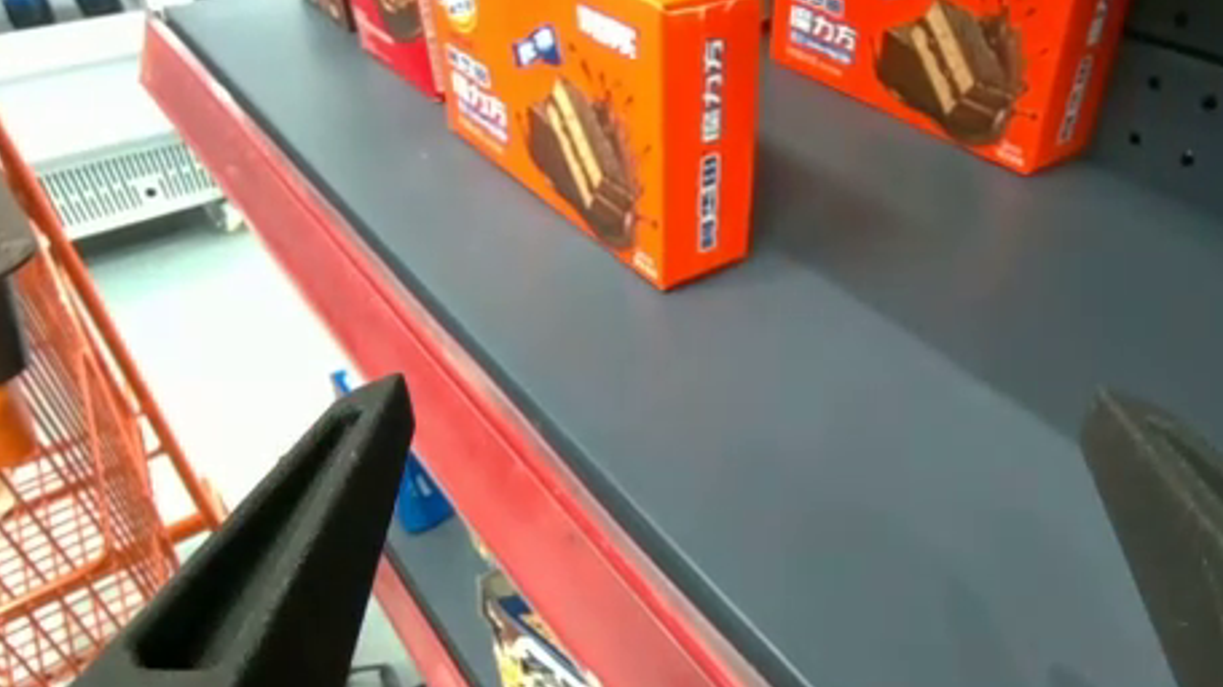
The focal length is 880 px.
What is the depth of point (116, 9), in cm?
163.6
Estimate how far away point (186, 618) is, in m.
0.081
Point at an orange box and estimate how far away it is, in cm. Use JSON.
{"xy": [966, 41], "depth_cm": 41.4}
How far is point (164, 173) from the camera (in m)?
1.678
